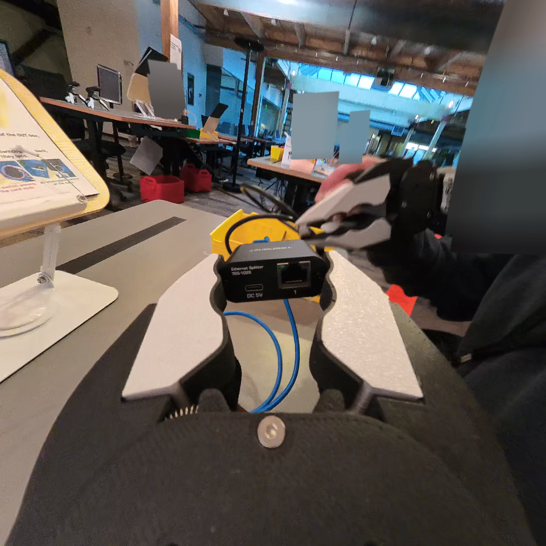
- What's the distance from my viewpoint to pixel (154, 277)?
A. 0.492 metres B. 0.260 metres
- A
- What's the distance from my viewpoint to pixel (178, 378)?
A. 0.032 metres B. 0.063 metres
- B
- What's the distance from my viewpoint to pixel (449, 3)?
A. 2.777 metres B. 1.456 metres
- A
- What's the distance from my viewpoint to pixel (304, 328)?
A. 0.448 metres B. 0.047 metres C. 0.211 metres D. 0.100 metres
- A
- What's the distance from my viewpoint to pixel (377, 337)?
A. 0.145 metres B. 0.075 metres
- B
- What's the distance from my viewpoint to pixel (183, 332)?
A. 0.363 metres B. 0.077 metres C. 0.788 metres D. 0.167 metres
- B
